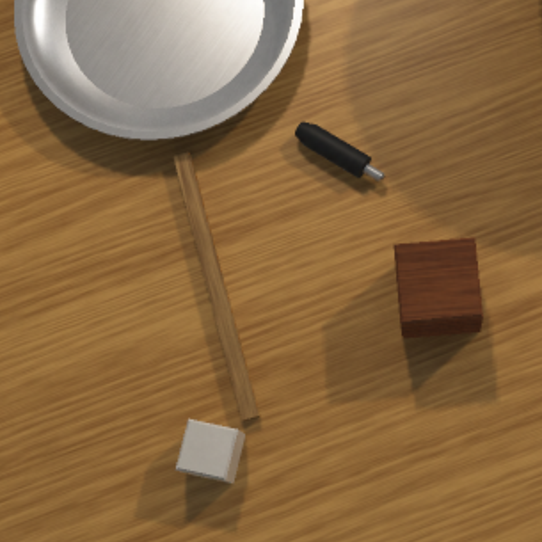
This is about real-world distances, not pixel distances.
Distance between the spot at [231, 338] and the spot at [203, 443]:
5.6 centimeters
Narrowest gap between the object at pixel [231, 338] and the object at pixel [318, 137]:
5.4 centimeters
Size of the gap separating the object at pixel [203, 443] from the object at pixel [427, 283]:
8.9 centimeters
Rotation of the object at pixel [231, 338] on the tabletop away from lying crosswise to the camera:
75 deg
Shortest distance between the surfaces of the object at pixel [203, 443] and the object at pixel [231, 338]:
0.6 centimeters
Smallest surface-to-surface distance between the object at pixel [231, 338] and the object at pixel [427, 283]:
7.7 centimeters
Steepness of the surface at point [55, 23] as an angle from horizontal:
22 deg
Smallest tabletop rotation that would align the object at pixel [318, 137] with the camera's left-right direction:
34 deg
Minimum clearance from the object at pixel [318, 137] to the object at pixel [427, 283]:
4.2 centimeters
